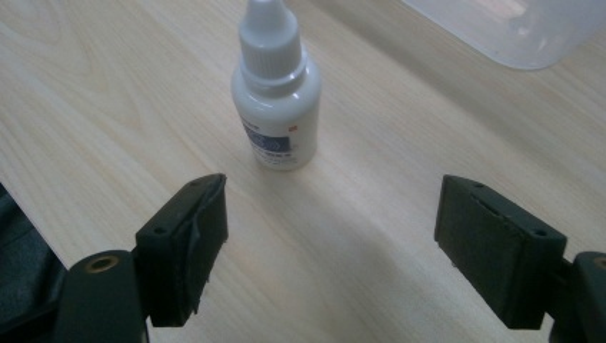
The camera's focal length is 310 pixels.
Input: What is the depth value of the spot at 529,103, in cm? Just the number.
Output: 15.5
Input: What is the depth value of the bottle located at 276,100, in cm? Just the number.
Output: 9.4
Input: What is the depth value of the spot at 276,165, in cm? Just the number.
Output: 13.5
